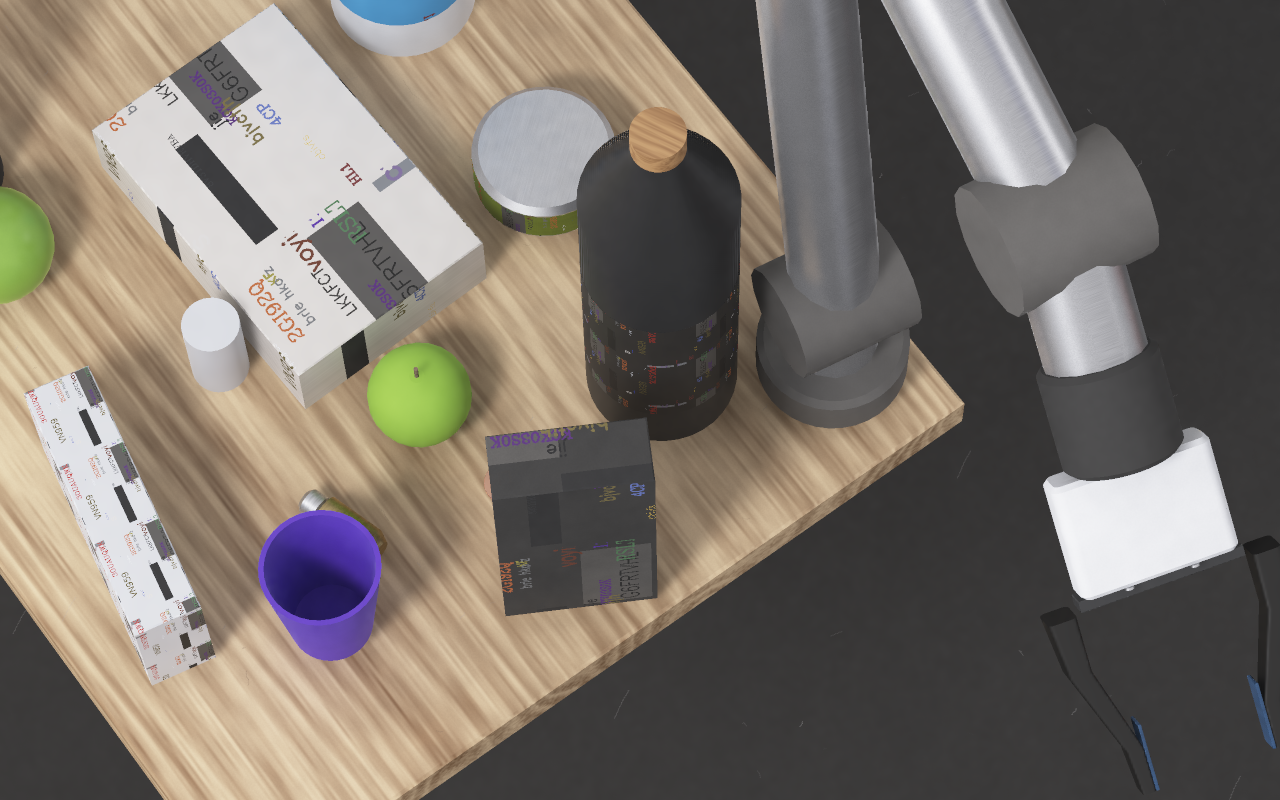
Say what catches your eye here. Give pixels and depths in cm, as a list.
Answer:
- cup (322, 581): 249.1 cm

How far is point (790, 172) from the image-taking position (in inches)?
91.78

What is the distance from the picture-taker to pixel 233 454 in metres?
2.532

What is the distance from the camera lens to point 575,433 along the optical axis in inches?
92.10

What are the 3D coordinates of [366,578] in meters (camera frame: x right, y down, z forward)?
(-0.153, 0.100, 2.460)

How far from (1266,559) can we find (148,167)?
0.755m

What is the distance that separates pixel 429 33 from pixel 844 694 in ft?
2.894

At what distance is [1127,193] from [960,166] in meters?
1.449

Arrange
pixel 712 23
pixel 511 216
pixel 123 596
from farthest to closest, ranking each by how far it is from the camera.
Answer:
pixel 712 23 → pixel 511 216 → pixel 123 596

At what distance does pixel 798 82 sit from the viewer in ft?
7.396

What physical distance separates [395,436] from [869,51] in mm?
1124

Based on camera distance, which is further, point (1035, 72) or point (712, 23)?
point (712, 23)

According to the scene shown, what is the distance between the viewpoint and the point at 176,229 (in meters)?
2.533

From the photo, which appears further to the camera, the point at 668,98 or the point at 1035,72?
the point at 668,98

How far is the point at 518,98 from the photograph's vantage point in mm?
2580

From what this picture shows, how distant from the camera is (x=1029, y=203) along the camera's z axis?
2043mm

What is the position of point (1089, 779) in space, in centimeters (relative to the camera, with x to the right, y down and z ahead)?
(33.8, 28.5, 329.4)

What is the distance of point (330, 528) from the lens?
243.7 cm
